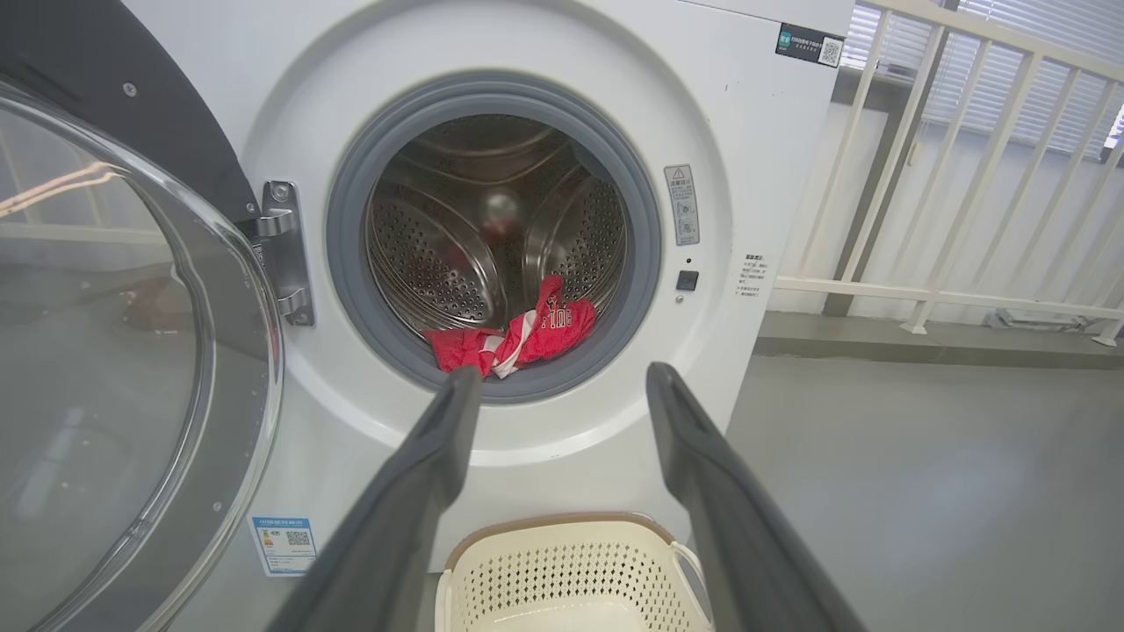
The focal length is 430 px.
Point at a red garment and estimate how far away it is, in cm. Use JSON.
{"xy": [551, 327], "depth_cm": 54.4}
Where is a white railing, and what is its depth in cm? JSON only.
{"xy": [926, 290], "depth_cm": 147.6}
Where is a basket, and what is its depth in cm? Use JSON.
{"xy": [575, 571], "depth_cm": 59.3}
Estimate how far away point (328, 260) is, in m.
0.415
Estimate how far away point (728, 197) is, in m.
0.421
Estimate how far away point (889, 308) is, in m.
1.614
